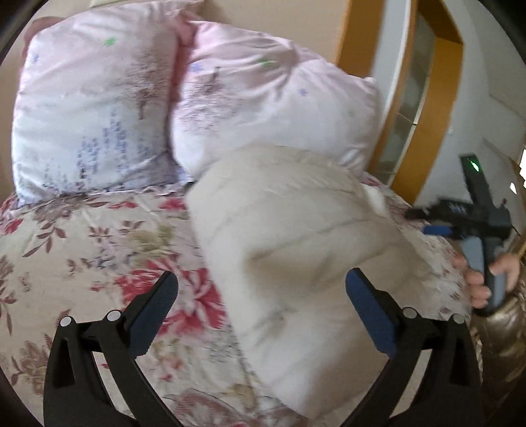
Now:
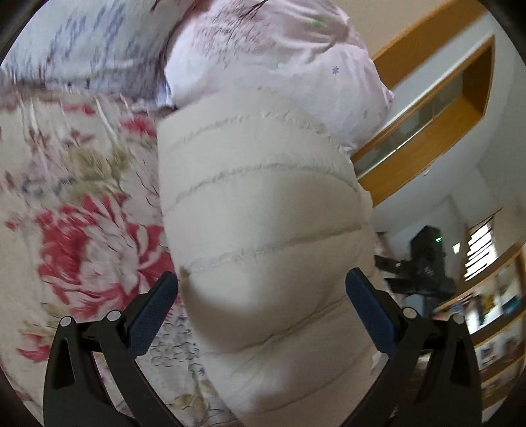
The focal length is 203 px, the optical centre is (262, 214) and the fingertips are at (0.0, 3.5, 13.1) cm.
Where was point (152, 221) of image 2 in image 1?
[200, 266]
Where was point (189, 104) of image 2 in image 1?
[204, 175]
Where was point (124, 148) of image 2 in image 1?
[167, 224]
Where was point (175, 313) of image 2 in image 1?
[225, 323]
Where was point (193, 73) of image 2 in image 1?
[196, 151]
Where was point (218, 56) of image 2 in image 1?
[208, 131]
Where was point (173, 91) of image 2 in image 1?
[188, 170]
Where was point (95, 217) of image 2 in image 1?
[158, 272]
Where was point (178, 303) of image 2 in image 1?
[225, 314]
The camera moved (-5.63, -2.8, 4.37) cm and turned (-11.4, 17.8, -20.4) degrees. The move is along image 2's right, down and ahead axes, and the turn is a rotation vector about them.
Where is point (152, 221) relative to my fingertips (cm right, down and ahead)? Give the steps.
Match in image 1: (200, 266)
Lens distortion: too large to triangulate
Estimated depth ≈ 15.4 cm
Right of the camera ≈ -9.3 cm
Down from the camera ≈ 0.6 cm
Offset = (right, down, depth) − fingertips = (-9.3, 0.6, 15.4) − (0.0, 3.5, 13.1) = (-9.3, -2.9, 2.3) cm
Between the fingers? no
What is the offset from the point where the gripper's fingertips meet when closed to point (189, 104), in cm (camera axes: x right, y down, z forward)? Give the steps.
Match in image 1: (204, 175)
Lens distortion: too large to triangulate
Estimated depth ≈ 23.5 cm
Right of the camera ≈ -10.0 cm
Down from the camera ≈ -15.0 cm
Offset = (right, down, depth) − fingertips = (-10.0, -15.0, 23.5) − (0.0, 3.5, 13.1) = (-10.0, -18.5, 10.4) cm
Between the fingers? no
